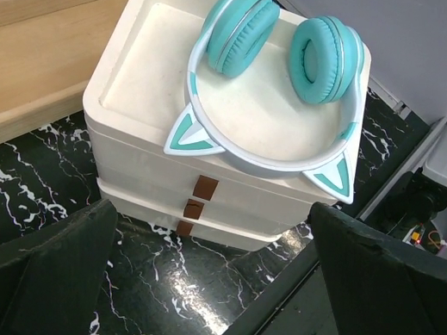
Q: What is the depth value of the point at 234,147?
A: About 28.7cm
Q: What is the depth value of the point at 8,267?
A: About 7.1cm
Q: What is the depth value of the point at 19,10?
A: About 59.0cm
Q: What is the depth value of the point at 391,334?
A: About 8.3cm
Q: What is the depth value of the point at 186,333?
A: About 47.3cm
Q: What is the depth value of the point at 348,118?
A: About 33.4cm
